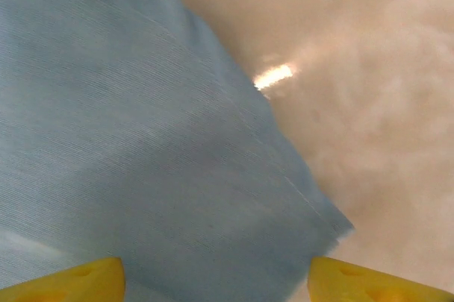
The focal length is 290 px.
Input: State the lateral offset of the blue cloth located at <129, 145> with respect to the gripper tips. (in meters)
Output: left by 0.028 m
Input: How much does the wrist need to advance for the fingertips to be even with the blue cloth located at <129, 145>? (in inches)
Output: 0.8 in
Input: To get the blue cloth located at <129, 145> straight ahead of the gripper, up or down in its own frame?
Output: up
